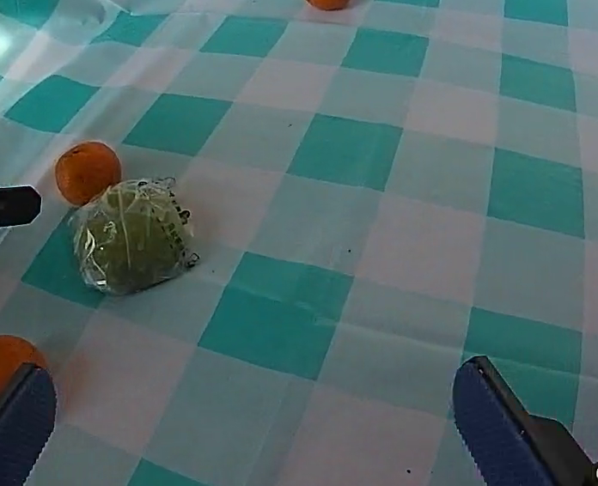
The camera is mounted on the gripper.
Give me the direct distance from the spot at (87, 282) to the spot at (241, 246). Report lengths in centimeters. 7.9 centimeters
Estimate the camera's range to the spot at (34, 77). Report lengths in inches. 15.3 inches
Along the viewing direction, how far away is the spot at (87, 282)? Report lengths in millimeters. 246 millimeters
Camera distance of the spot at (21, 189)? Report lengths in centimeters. 22.4 centimeters
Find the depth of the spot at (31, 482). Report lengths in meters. 0.190 meters
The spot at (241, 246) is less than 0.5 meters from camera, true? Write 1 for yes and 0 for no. 1
